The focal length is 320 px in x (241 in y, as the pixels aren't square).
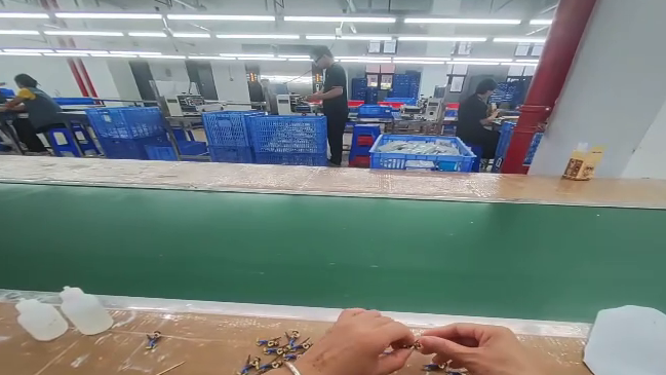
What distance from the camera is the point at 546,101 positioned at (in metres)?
1.553

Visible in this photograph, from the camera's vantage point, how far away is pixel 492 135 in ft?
9.582

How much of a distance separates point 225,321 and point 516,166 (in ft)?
5.773

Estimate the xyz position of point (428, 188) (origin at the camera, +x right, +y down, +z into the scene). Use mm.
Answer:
(303, 3, 1015)

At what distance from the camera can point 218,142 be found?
295.1cm

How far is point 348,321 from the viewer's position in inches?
10.78

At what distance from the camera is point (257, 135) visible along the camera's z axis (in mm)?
2722

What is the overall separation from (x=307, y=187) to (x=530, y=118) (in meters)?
1.252

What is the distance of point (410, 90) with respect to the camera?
6.263 m

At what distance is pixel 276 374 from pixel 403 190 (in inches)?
33.03

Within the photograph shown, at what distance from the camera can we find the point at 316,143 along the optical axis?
8.578 feet

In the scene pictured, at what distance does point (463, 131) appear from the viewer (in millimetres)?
2932

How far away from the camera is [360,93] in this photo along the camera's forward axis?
6.540m

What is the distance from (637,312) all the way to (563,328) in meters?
0.095

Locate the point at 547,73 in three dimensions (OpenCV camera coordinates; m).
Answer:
(0.920, -0.636, 1.464)

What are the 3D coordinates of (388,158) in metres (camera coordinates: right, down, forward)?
(0.224, -0.150, 1.340)
